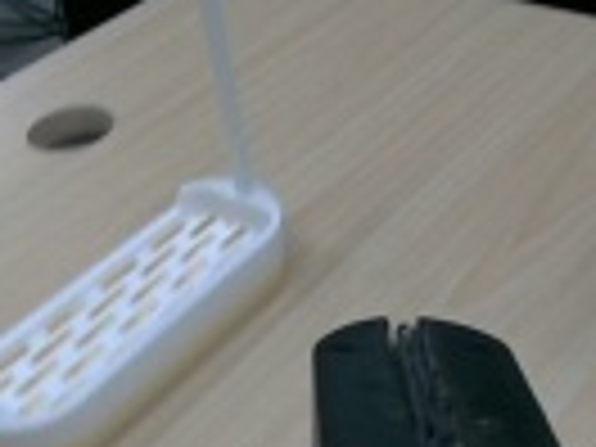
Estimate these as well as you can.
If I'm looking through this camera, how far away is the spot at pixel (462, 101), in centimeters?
54.2 cm
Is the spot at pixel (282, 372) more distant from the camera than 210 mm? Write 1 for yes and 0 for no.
1
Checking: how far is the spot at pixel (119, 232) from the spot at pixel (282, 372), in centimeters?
13.1 cm
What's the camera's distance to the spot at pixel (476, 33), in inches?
23.9 in
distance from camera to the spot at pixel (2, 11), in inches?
91.1 in
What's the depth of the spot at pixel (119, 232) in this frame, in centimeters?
47.3 cm
